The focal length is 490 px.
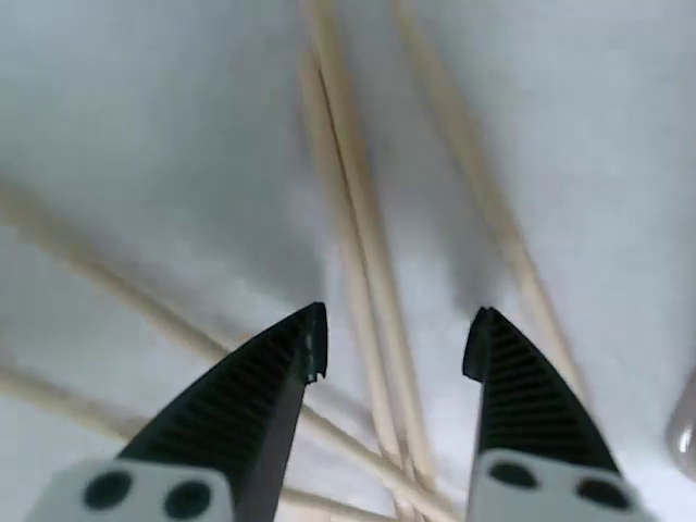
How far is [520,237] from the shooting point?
0.14 metres

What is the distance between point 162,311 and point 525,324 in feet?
0.35

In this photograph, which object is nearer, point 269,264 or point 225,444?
point 225,444

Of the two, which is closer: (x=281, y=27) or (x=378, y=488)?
(x=281, y=27)

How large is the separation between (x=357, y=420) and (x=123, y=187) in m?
0.10

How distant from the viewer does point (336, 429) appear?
6.31 inches

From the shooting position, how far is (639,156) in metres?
0.13

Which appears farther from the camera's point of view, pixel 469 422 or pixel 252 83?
pixel 469 422

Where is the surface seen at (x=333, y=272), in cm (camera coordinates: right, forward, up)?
(-0.2, 14.2, -0.5)

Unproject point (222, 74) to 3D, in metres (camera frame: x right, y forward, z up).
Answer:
(-0.029, 0.122, 0.044)

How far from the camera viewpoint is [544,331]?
0.488 ft

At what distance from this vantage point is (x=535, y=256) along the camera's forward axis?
0.14 metres

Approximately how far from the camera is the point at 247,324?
0.482 ft

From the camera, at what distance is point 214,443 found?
3.45 inches

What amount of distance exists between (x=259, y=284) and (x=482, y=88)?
79 millimetres

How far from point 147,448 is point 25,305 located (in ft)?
0.27

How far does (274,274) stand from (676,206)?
0.11m

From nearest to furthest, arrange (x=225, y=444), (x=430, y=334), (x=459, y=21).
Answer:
(x=225, y=444), (x=459, y=21), (x=430, y=334)

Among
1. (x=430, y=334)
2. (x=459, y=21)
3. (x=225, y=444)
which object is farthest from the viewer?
(x=430, y=334)

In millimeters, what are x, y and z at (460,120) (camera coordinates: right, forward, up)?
(30, 127, 34)

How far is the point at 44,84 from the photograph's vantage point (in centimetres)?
12.2

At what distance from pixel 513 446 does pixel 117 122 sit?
116 millimetres

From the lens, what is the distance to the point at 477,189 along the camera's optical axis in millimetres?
133
